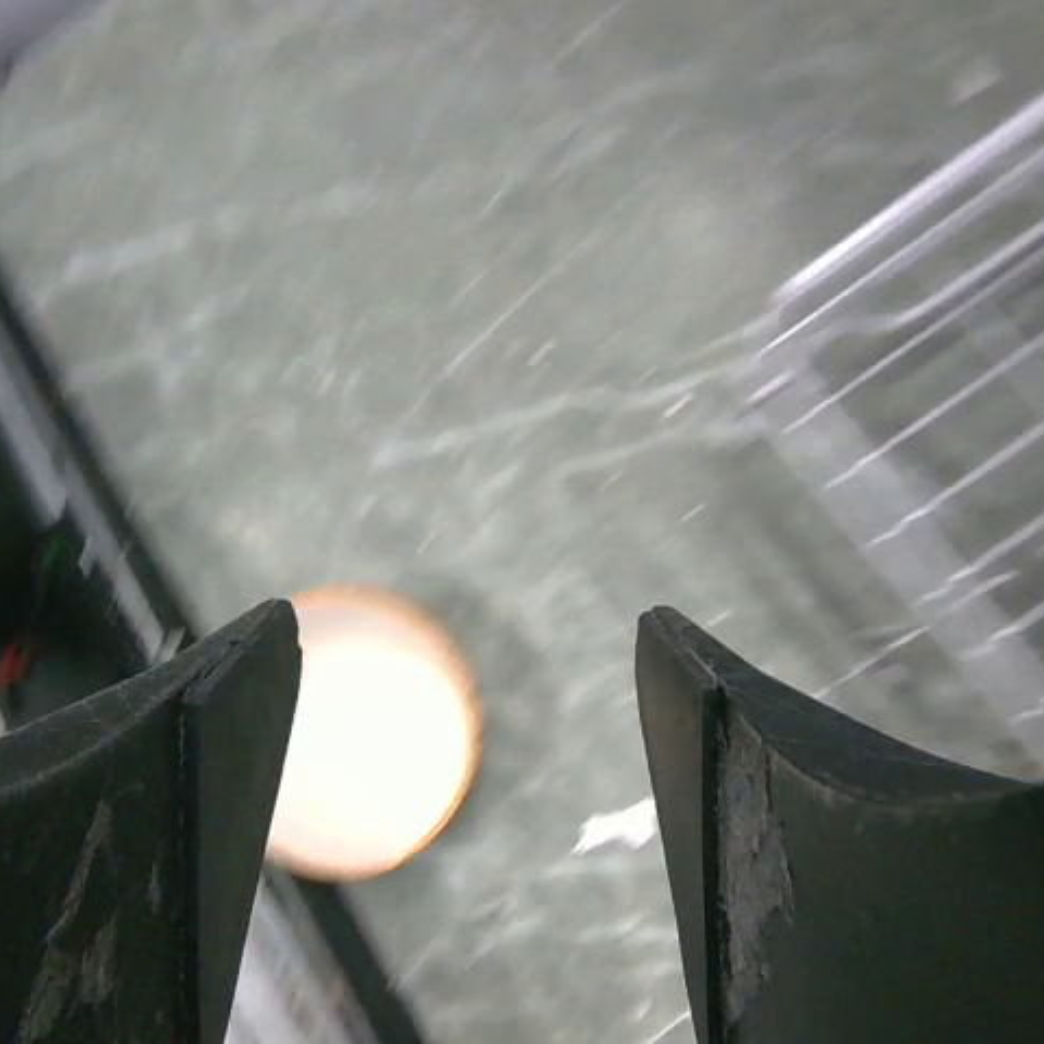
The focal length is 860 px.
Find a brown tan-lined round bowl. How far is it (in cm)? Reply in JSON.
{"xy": [388, 723], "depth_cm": 37.6}
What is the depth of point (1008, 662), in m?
0.34
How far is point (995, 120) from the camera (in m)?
0.37
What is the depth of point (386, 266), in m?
0.41
